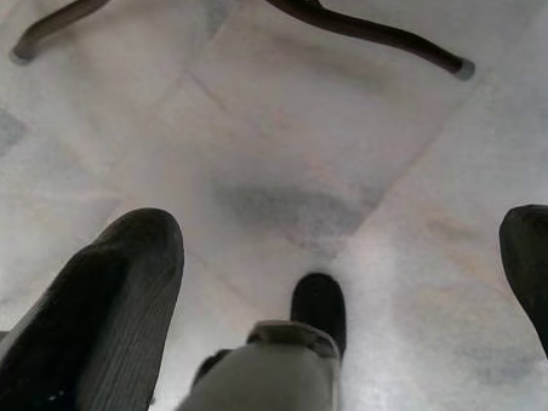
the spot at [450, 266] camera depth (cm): 62.1
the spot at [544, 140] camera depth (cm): 62.0
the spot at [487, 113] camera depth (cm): 63.1
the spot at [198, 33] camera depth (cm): 68.8
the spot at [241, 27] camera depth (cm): 68.0
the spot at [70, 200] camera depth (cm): 69.4
